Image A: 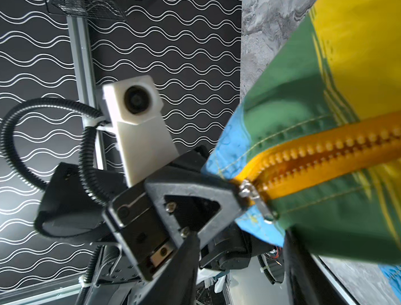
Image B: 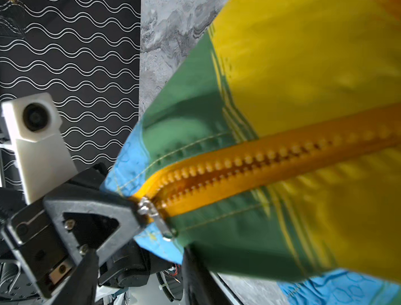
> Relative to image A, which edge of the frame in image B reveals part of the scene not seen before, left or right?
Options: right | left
right
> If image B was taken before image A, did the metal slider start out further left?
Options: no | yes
yes
